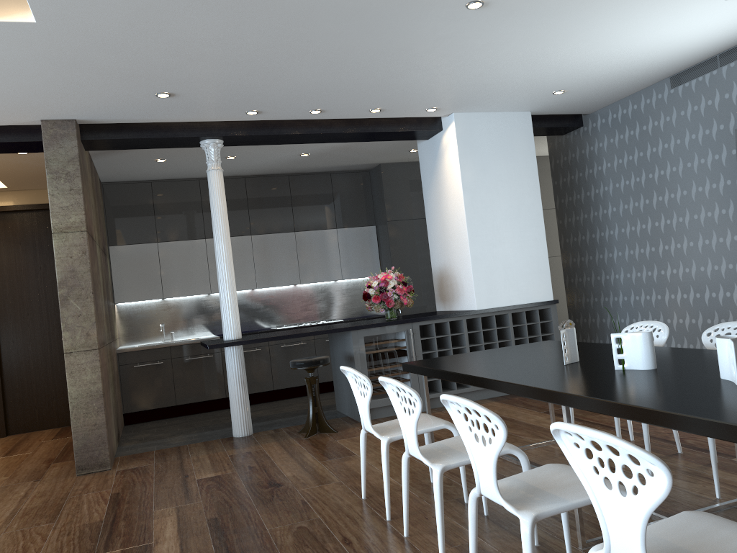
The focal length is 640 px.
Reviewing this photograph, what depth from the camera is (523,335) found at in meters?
6.87

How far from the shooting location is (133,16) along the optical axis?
3740mm

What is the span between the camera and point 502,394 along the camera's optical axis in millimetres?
6736

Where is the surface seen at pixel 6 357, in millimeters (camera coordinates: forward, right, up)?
(7847, -4455, -995)

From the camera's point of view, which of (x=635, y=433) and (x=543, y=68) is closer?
(x=635, y=433)

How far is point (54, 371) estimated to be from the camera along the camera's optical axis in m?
8.01

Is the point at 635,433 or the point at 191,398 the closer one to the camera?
the point at 635,433

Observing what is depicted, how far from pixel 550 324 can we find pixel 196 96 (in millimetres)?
4288

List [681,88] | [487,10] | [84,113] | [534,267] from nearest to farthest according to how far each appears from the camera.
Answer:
[487,10] < [84,113] < [681,88] < [534,267]

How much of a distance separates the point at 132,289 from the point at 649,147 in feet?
20.4

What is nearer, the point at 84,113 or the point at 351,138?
the point at 84,113

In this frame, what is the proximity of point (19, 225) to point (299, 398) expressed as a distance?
13.5 ft

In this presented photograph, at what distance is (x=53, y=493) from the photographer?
4.83m

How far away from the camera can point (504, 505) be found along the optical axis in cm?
221

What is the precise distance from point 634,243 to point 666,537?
555 cm

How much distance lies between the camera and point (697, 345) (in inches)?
244

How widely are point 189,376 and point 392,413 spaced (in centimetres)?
284

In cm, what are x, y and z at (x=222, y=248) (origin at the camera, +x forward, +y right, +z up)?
(620, -142, 28)

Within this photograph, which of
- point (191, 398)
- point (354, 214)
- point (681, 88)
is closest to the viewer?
point (681, 88)

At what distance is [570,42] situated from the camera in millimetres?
4979

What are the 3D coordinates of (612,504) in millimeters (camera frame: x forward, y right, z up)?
(1680, 643, -600)

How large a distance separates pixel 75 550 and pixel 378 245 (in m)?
6.20

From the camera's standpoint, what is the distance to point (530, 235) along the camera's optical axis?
683cm
